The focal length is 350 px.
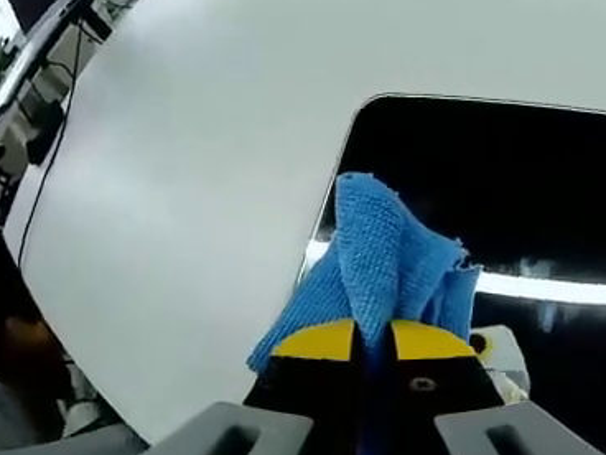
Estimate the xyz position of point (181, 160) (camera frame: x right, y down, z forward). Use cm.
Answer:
(-8.9, -4.6, 24.0)

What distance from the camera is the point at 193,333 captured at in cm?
18.3

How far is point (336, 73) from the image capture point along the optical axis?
0.206 metres

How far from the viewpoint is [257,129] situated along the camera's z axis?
21.7 cm

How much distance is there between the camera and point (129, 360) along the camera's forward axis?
19.8cm

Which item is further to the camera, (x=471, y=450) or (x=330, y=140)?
(x=330, y=140)

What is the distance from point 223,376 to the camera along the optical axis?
0.547 feet

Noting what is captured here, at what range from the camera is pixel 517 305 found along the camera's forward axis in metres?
0.116

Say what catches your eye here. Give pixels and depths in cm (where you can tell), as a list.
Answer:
- mirror (598, 211)
- blue cleaning cloth (376, 261): 11.1 cm
- white table (302, 14): 25.0 cm

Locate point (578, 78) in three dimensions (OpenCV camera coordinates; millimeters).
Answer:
(151, -77, 132)

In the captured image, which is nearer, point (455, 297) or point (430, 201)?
point (455, 297)

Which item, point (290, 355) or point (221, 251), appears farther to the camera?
point (221, 251)

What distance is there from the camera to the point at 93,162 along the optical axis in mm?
313

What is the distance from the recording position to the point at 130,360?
0.650ft

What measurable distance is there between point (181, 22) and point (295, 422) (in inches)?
16.90

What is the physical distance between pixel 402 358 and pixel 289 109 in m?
0.171

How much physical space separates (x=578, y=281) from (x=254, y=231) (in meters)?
0.160

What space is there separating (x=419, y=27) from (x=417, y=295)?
7.09 inches
